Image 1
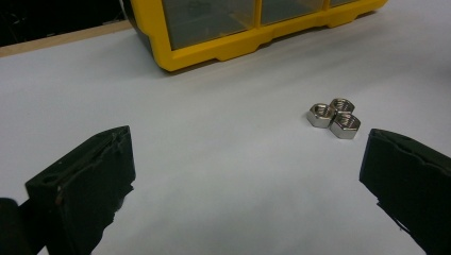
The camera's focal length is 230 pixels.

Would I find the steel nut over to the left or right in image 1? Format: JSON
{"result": "right"}
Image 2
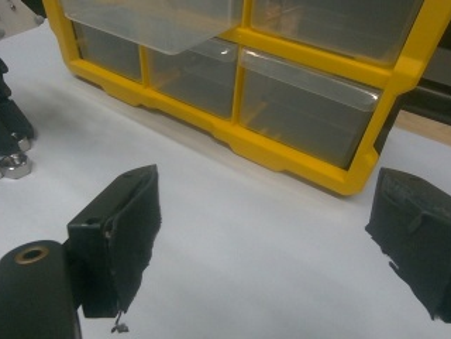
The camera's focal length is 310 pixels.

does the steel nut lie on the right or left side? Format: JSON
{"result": "left"}
